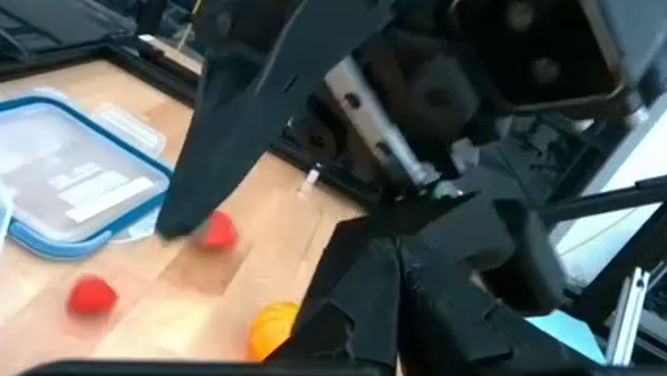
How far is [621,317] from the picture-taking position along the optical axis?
2.039ft

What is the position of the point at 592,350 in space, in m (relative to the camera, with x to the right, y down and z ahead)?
(0.313, 0.195, 0.609)

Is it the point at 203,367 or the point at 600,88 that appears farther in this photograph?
the point at 600,88

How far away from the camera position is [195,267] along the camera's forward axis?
1.319ft

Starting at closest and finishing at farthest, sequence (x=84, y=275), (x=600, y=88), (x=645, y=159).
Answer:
(x=600, y=88)
(x=84, y=275)
(x=645, y=159)

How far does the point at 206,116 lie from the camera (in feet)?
0.426

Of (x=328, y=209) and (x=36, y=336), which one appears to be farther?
(x=328, y=209)

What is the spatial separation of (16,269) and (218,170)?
0.261 metres

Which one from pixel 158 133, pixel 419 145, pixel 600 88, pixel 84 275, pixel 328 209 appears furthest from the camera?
pixel 328 209

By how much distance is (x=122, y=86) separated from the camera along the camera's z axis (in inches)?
23.54

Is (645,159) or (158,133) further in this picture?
(645,159)

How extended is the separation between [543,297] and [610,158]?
11.300 ft

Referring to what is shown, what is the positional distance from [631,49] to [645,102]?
0.78 inches

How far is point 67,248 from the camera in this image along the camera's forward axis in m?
0.338

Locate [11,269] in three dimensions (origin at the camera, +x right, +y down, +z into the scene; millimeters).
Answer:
(-200, 50, 313)

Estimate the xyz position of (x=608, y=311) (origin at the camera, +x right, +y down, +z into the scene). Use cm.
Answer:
(35.8, 16.0, 65.5)

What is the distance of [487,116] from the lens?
6.55 inches

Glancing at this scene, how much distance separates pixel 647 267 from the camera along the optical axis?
0.635 meters

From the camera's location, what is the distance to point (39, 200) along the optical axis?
366mm

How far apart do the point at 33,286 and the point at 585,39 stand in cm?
32.5

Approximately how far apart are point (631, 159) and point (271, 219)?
3.174m

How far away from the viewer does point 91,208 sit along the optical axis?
384 millimetres

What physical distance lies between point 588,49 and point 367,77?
0.212 feet
